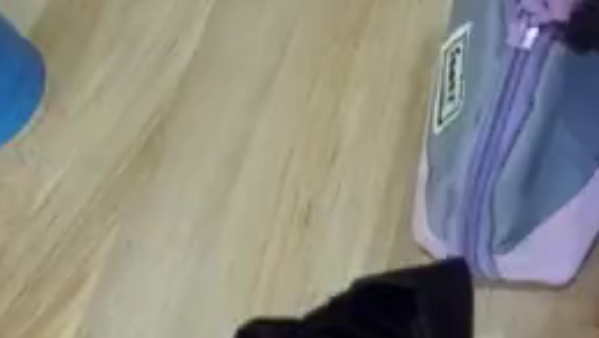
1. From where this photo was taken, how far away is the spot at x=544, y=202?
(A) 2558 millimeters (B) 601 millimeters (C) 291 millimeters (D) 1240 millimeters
C
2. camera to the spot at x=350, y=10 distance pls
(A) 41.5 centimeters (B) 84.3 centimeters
A
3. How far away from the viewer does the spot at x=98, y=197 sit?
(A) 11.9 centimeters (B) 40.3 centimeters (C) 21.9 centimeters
B
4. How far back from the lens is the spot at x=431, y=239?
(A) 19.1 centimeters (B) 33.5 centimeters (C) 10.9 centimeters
B
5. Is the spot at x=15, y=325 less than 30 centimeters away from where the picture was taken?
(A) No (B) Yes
A
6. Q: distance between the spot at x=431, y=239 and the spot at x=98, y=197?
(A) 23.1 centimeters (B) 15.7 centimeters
B
